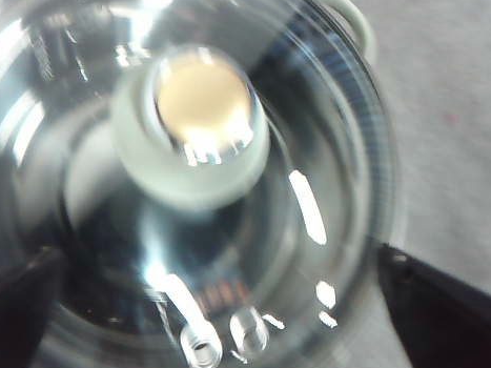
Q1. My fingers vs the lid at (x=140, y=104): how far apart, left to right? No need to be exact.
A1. Just about 3 cm to the left.

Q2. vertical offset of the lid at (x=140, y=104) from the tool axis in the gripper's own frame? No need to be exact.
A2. Go 3 cm up.

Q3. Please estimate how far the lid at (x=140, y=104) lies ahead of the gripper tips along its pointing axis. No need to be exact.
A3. About 7 cm.

